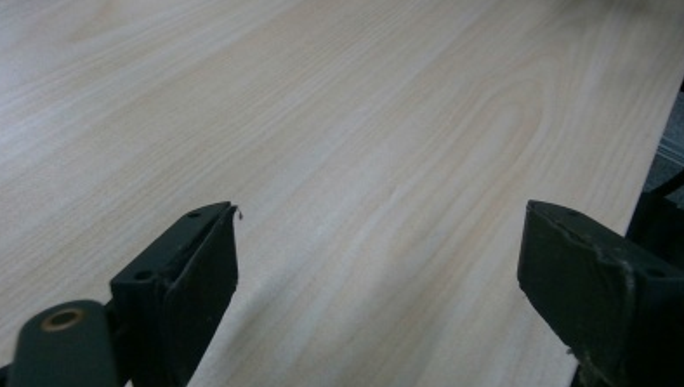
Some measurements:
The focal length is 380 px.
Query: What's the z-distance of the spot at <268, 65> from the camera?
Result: The camera is 179mm from the spot at <268, 65>.
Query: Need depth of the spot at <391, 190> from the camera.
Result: The camera is 145mm from the spot at <391, 190>.
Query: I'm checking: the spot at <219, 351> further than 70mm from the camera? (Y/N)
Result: Y
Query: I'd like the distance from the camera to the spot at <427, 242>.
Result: That's 134mm.
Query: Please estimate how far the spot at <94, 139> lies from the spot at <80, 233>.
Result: My estimate is 41mm.
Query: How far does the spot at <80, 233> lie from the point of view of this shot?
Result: It's about 124mm away.
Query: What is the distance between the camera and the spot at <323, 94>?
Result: The camera is 171mm from the spot at <323, 94>.
